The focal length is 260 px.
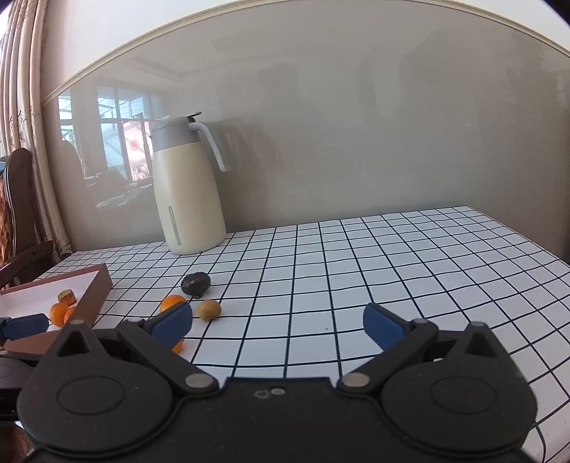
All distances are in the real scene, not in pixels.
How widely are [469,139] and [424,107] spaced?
0.458 ft

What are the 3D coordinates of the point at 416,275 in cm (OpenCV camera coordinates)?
(17.6, 4.3, 30.6)

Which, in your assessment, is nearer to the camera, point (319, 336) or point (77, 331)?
point (77, 331)

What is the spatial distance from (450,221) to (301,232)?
30.8 centimetres

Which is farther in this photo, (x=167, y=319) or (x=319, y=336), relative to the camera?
(x=319, y=336)

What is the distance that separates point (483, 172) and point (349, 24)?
474 mm

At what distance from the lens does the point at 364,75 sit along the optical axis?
1.542 ft

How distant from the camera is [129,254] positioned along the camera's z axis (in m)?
0.562

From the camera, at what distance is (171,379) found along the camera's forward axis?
0.055 metres

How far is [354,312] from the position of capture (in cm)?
26.8

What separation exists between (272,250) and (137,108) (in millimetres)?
498

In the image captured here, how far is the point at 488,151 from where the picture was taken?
0.481m

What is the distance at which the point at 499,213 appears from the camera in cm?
52.5

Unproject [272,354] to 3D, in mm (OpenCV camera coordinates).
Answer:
(-6, 103, 229)

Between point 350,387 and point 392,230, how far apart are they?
0.451 m

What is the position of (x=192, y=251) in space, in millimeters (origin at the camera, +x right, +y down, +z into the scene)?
(-168, 20, 498)

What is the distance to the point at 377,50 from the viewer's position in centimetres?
44.3

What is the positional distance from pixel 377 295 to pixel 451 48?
619 mm

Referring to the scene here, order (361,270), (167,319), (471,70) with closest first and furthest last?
(167,319) < (361,270) < (471,70)

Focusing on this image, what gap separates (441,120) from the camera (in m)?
0.478

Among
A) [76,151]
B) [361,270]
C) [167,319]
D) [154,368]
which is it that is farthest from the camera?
[76,151]

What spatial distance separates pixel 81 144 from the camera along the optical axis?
581mm

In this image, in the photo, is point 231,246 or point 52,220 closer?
point 231,246
